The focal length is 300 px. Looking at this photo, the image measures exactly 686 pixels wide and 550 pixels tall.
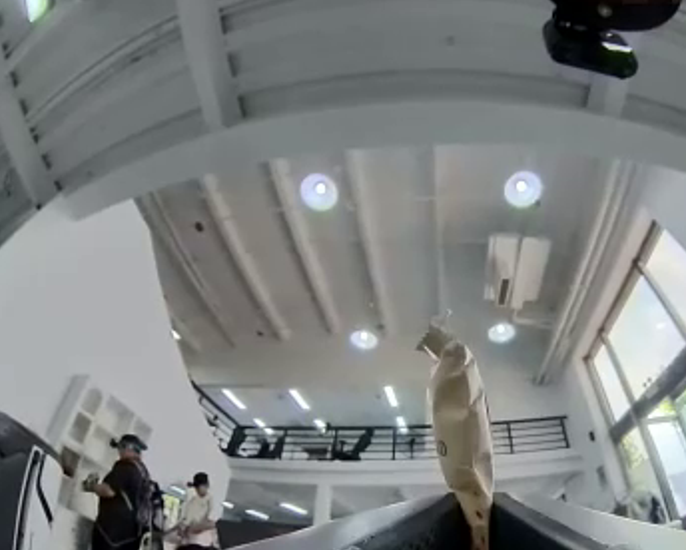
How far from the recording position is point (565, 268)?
4628 mm

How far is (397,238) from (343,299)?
6.490ft

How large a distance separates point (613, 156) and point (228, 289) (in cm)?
721.8

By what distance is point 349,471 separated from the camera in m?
5.058

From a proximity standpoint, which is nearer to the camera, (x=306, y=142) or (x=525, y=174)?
(x=306, y=142)

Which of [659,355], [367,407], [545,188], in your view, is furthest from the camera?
[367,407]

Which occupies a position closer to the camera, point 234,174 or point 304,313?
point 234,174

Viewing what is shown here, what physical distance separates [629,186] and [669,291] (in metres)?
1.547

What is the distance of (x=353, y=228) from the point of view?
228.68 inches

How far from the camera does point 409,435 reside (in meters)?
5.449

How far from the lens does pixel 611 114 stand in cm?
101.7

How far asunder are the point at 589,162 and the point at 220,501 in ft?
24.823

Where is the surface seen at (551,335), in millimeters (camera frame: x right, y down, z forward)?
(4100, 1103, 4970)

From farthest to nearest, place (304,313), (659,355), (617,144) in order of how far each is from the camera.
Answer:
(304,313) → (659,355) → (617,144)

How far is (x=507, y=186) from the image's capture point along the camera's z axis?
3602 millimetres

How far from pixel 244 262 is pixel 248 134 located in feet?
17.104

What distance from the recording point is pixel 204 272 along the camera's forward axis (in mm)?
6974

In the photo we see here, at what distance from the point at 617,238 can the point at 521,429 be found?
13.421 feet

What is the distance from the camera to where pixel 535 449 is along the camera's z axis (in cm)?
426.7

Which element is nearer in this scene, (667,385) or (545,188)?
(667,385)

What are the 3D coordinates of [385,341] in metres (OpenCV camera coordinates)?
(0.952, 1.547, 7.021)

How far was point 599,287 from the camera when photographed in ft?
12.079

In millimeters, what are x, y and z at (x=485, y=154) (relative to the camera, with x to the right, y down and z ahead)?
(1972, -1915, 4198)
